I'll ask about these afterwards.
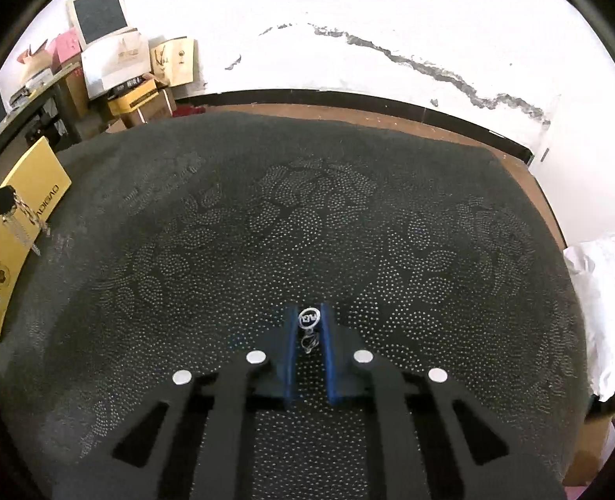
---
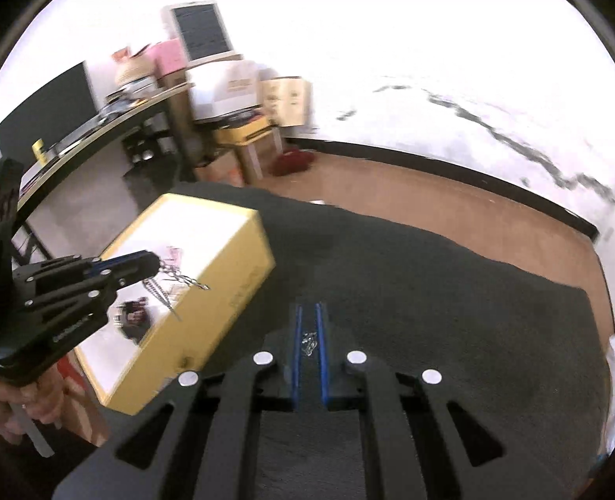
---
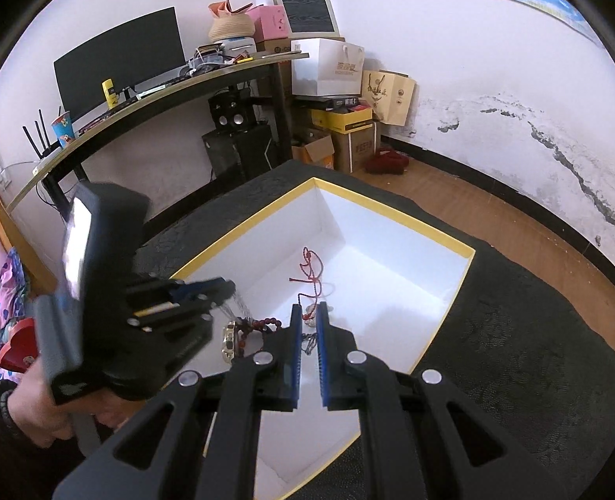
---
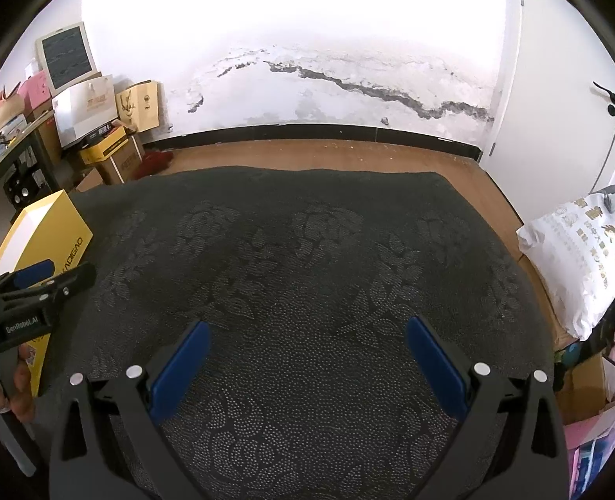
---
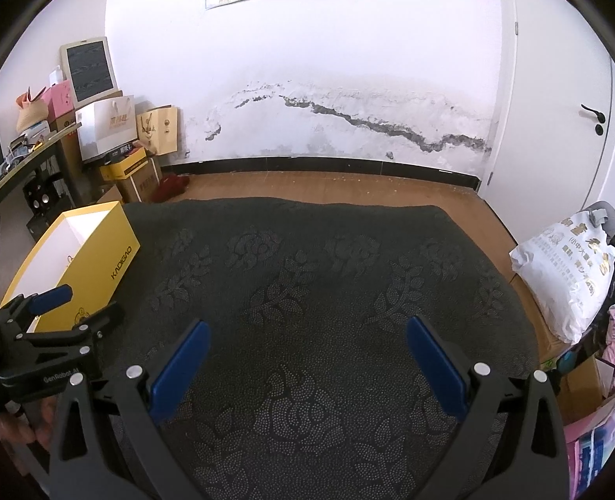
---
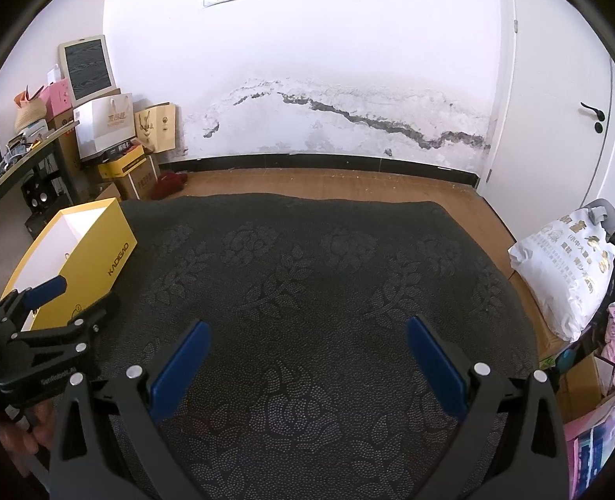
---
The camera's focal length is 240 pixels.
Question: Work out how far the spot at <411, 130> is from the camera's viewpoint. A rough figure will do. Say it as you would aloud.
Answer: one hundred thirty-five centimetres

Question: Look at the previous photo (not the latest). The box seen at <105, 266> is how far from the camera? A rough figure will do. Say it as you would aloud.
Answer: twenty-nine centimetres

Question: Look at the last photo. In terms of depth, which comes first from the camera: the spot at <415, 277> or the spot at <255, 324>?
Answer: the spot at <255, 324>

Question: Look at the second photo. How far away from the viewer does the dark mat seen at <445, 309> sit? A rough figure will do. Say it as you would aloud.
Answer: twenty-nine centimetres

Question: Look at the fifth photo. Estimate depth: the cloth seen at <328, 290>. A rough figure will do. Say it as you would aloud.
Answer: thirty-three centimetres

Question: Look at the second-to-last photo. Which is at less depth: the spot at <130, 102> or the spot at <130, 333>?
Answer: the spot at <130, 333>

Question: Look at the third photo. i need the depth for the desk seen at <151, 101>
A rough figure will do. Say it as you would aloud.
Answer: forty-eight centimetres

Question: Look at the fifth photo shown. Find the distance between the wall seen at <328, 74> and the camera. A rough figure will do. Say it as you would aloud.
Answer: one hundred seventeen centimetres

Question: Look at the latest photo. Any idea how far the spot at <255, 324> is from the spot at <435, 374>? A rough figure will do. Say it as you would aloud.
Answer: twenty-four centimetres

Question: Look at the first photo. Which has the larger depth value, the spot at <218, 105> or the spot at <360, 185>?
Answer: the spot at <218, 105>

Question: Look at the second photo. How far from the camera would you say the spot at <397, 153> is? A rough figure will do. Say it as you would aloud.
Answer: one hundred thirty-eight centimetres

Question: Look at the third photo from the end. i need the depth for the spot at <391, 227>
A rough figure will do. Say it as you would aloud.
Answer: twenty-nine centimetres

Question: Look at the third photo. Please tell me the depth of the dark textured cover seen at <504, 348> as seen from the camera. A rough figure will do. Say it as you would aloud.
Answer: twenty-two centimetres

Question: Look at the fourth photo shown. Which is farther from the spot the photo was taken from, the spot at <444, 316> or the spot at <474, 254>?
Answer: the spot at <474, 254>

